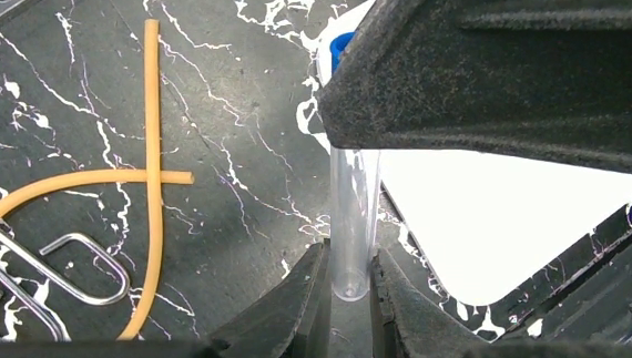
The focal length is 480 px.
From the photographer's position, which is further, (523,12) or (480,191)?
(480,191)

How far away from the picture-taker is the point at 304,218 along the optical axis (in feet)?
1.003

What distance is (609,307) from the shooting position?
0.352 metres

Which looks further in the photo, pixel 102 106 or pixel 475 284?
pixel 475 284

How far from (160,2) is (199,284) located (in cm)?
16.7

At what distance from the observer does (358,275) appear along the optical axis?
137 millimetres

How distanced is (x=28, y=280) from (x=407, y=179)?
0.228 metres

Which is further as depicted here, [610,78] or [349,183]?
[349,183]

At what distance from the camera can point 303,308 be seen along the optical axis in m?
0.092

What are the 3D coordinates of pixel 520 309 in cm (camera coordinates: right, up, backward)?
(15.0, -9.6, -33.5)

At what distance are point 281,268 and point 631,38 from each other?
26.0 cm

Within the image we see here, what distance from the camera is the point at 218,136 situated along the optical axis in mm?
295

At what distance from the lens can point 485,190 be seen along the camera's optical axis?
1.022 feet

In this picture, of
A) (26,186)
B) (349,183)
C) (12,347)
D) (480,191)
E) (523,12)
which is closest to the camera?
(12,347)

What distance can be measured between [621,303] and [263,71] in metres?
0.322

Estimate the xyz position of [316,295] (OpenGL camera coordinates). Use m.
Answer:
(0.000, -0.025, -0.102)

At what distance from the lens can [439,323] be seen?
8.3cm

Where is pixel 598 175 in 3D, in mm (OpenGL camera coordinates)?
(203, 3, -328)

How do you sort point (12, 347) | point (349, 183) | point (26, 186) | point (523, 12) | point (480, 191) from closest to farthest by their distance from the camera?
point (12, 347), point (523, 12), point (349, 183), point (26, 186), point (480, 191)

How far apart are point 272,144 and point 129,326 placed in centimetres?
13.5

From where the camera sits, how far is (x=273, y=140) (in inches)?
11.85

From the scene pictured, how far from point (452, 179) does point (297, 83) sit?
117 mm

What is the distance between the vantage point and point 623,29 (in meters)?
0.065
